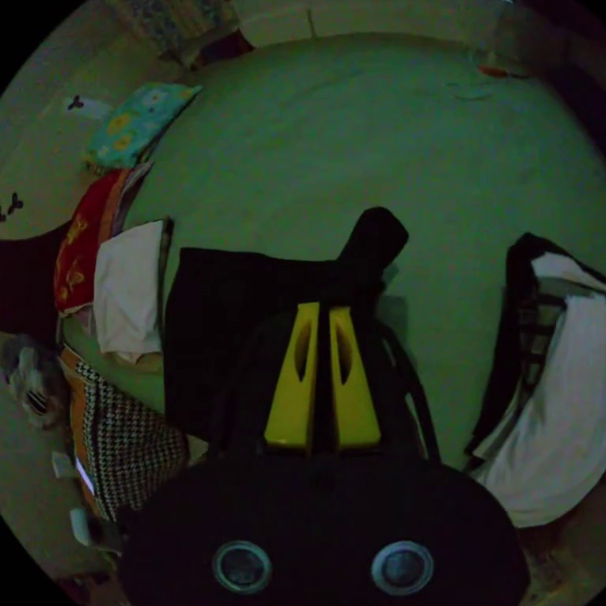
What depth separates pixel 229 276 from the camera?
51.6 cm

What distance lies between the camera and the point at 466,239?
0.366 m

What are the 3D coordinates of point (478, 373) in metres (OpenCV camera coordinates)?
(0.329, 0.132, 0.321)

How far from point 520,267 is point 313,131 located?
618mm

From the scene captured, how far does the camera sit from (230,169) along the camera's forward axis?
0.598 m

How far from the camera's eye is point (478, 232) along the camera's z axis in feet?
1.178

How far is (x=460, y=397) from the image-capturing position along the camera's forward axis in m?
0.325

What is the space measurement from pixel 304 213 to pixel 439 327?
376mm

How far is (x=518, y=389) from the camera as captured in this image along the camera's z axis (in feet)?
0.763

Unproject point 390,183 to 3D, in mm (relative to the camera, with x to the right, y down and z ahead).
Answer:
(189, -271, 435)

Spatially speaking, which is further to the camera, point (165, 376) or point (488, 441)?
point (165, 376)

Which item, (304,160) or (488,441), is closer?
(488,441)

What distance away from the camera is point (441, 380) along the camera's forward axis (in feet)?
1.125

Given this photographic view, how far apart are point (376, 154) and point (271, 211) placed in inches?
11.55

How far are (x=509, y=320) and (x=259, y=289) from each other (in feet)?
1.686

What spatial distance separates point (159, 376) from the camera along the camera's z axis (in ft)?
1.852

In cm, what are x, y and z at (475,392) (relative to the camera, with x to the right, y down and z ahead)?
(32.3, 16.7, 31.7)

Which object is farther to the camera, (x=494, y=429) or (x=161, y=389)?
(x=161, y=389)

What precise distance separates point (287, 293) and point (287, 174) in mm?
315

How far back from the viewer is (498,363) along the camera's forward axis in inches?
11.79

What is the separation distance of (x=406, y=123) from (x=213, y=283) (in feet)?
2.231
